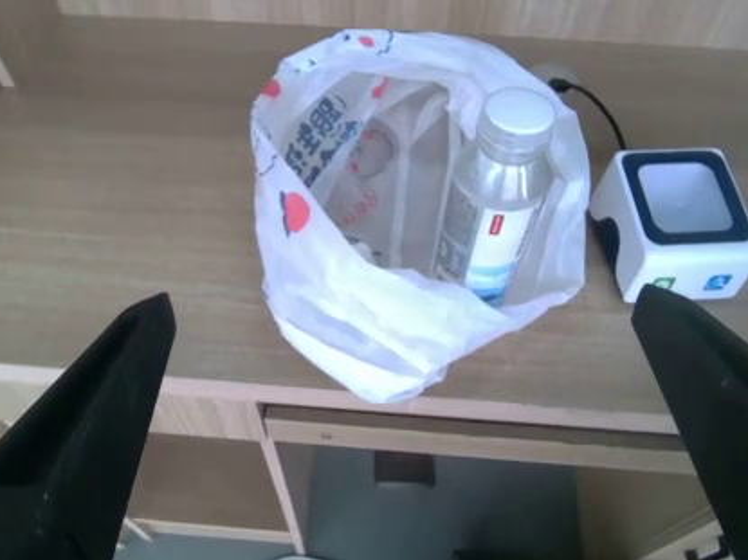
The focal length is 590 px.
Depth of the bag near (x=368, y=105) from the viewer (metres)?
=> 0.531 metres
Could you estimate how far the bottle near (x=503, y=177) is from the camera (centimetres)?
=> 31.7 centimetres
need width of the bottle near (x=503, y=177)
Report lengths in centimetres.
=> 5.2 centimetres
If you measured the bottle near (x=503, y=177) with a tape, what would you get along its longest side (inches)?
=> 4.8 inches
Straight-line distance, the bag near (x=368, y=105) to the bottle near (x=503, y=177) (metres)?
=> 0.255 metres
